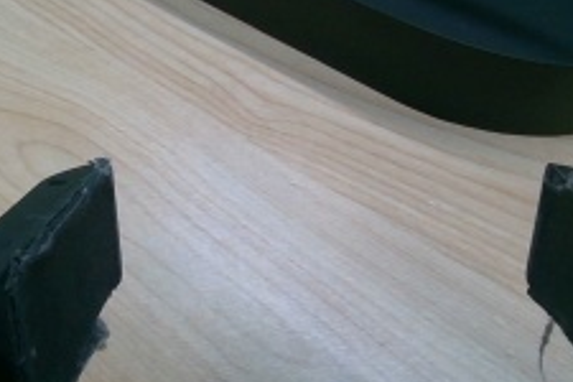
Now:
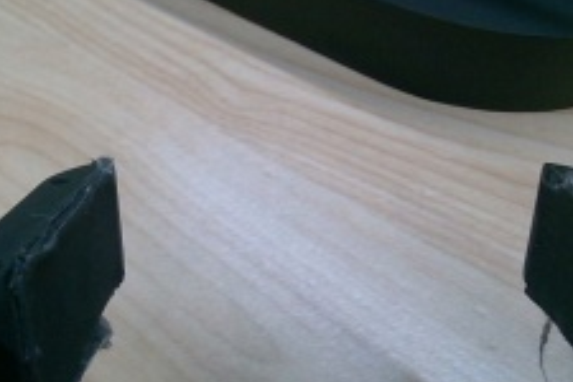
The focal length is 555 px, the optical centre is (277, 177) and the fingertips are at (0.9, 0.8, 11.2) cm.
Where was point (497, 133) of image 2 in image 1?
[509, 155]
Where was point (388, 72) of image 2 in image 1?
[405, 92]
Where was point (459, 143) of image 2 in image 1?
[474, 162]
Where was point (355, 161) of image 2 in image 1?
[375, 175]
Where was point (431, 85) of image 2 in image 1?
[446, 106]
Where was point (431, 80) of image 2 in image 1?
[446, 101]
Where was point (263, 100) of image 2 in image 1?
[286, 112]
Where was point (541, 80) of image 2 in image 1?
[547, 105]
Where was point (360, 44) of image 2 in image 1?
[381, 64]
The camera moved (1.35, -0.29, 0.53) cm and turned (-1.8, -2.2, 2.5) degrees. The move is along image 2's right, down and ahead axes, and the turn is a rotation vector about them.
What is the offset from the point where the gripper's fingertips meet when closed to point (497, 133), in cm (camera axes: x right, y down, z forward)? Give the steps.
Match in image 1: (509, 155)
Lens distortion: small
With the camera's turn undone = (509, 155) rotated by (1.8, 2.2, -2.5) degrees = (533, 126)
Disparity in x = 533 - 497 = 36 px
Pixels from centre = 533 - 277 = 256 px
Depth = (focal length * move right - pixels from centre * move ahead) / disparity = (555 * 1.35 - 256 * 0.53) / 36 = (749.25 - 135.68) / 36 = 613.57 / 36 = 17.0 cm
Right of the camera = (x - centre x) * depth / focal length = (497 - 277) * 17.0 / 555 = 6.7 cm
Down from the camera = (y - centre y) * depth / focal length = (133 - 177) * 17.0 / 555 = -1.3 cm
From the fingertips = (right, down, depth) - fingertips = (6.7, -1.3, 17.0) - (0.9, 0.8, 11.2) = (5.8, -2.1, 5.8) cm
Between the fingers? no
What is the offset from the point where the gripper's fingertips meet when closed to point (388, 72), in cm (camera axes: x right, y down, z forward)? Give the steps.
Match in image 1: (405, 92)
Lens distortion: small
With the camera's turn undone = (405, 92) rotated by (1.8, 2.2, -2.5) degrees = (424, 67)
Disparity in x = 424 - 388 = 36 px
Pixels from centre = 424 - 277 = 147 px
Depth = (focal length * move right - pixels from centre * move ahead) / disparity = (555 * 1.35 - 147 * 0.53) / 36 = (749.25 - 77.91) / 36 = 671.34 / 36 = 18.6 cm
Right of the camera = (x - centre x) * depth / focal length = (388 - 277) * 18.6 / 555 = 3.7 cm
Down from the camera = (y - centre y) * depth / focal length = (72 - 177) * 18.6 / 555 = -3.5 cm
From the fingertips = (right, down, depth) - fingertips = (3.7, -3.5, 18.6) - (0.9, 0.8, 11.2) = (2.8, -4.3, 7.4) cm
Between the fingers? no
